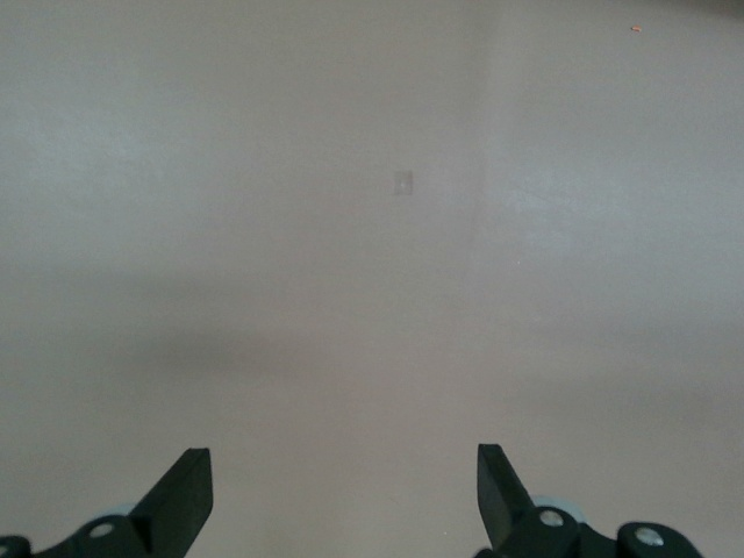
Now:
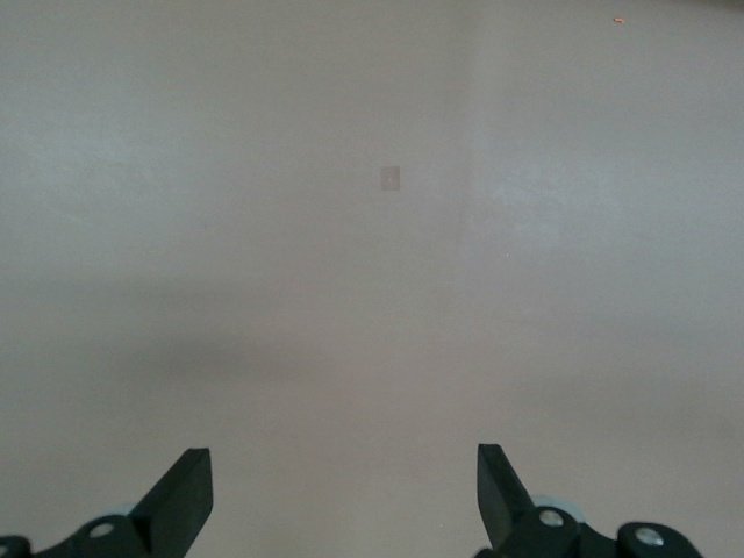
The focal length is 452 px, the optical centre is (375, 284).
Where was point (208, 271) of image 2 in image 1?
[217, 272]
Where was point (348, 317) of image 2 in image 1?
[357, 322]
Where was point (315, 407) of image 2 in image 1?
[322, 411]
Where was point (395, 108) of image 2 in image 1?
[410, 112]
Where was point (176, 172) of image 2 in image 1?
[186, 172]
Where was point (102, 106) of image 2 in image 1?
[114, 103]
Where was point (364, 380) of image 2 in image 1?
[371, 385]
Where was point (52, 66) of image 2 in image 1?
[64, 62]
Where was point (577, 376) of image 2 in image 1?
[584, 385]
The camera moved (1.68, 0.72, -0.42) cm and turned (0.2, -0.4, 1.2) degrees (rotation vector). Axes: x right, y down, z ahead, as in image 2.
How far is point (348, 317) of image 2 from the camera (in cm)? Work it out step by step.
In image 1: (357, 322)
Lens distortion: small
Corrected for the turn = (357, 322) rotated by (-0.2, 0.4, -1.2) degrees = (361, 324)
Parallax in x = 361 - 348 = 13 px
Pixels from centre = 361 - 375 = -14 px
Depth = (focal length × move right - pixels from centre × move ahead) / parallax = (452 × 1.68 - (-14) × (-0.42)) / 13 = (759.36 - 5.88) / 13 = 753.48 / 13 = 58.0 cm
